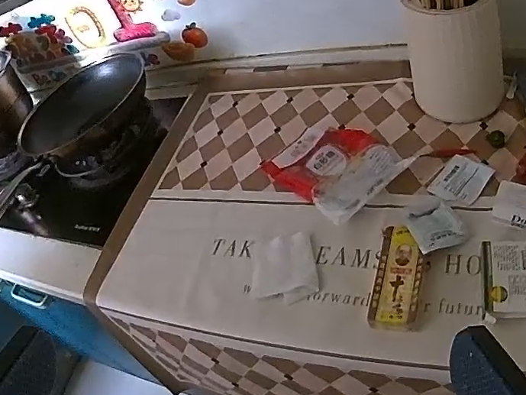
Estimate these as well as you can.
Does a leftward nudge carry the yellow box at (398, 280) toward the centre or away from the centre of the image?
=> Toward the centre.
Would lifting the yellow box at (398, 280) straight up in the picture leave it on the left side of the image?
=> No.
